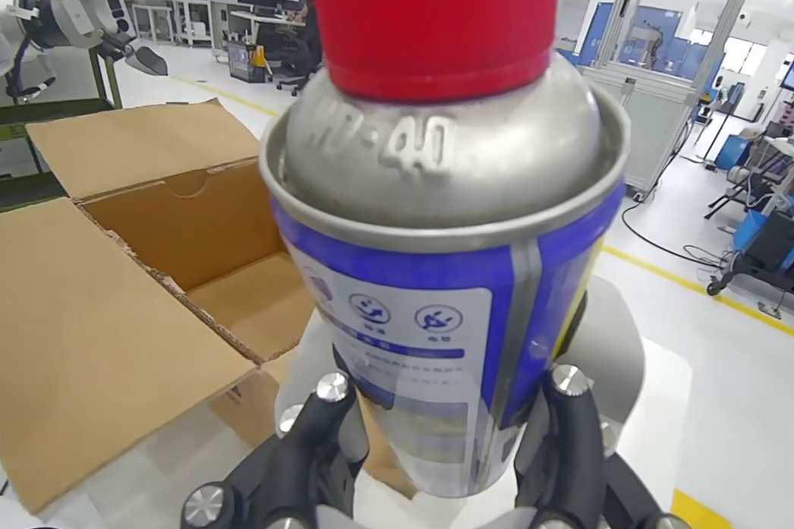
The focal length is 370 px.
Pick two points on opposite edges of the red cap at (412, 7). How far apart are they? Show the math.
Real span ≈ 3.2 cm
Opposite edges: (318, 7), (556, 7)
Apparent span = 556 - 318 = 238 px
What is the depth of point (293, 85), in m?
4.364
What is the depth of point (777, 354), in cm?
164.7
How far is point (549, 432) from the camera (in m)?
0.082
